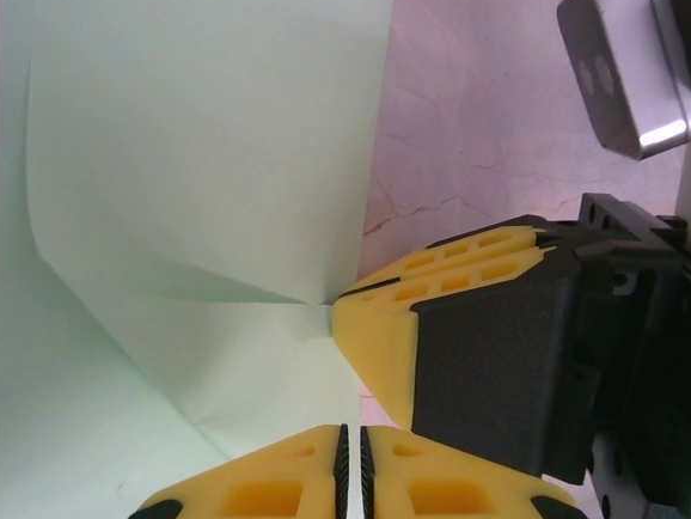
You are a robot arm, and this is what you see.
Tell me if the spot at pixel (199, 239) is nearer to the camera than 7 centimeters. No.
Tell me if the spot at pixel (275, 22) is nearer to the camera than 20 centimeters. Yes.
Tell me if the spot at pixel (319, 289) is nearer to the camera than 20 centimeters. Yes.
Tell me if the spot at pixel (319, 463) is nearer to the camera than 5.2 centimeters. No.
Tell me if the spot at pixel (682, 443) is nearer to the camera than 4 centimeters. No.
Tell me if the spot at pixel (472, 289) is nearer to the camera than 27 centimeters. Yes.
